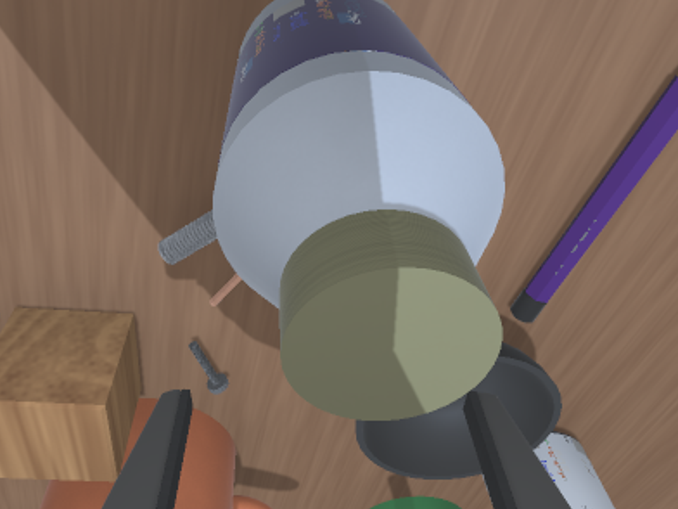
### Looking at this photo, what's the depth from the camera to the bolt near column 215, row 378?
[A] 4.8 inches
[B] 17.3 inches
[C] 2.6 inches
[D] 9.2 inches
[D] 9.2 inches

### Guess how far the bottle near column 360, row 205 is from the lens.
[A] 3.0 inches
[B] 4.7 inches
[A] 3.0 inches

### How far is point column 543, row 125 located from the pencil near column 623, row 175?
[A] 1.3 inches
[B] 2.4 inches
[A] 1.3 inches

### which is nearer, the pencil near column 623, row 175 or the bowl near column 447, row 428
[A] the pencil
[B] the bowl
[A] the pencil

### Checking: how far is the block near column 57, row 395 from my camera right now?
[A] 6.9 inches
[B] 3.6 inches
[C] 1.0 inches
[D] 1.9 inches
[A] 6.9 inches

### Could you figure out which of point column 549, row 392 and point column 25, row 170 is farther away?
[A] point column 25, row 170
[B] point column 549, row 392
[B] point column 549, row 392

